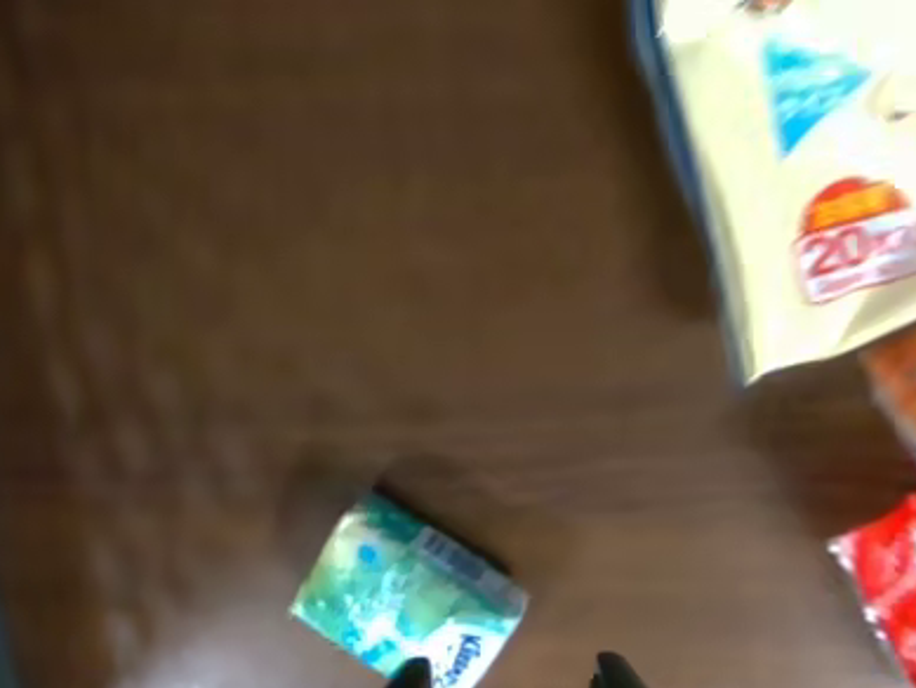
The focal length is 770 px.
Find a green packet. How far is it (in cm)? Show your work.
Pixel: (406, 599)
Edges: (325, 546), (495, 656)
Size in pixels = sqrt((495 - 325)^2 + (656 - 546)^2) = 202 px
Real size: about 7.4 cm
Depth = focal length * real size / size in pixels = 770 * 7.4 / 202 = 28.2 cm
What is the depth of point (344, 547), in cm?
27.8
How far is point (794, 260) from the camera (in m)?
0.232
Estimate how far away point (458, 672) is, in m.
0.276
